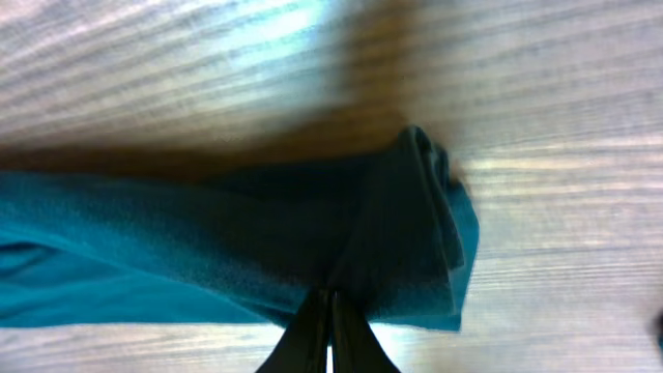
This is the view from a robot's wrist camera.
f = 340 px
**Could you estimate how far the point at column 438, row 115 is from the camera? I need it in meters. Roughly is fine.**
0.17 m

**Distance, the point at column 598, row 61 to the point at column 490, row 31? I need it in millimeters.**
49 mm

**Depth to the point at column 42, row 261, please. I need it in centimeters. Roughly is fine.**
25 cm

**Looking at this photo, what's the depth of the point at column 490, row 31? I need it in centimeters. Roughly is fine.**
14 cm

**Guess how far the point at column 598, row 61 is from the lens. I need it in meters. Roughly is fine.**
0.14 m

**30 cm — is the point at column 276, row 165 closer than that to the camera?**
Yes

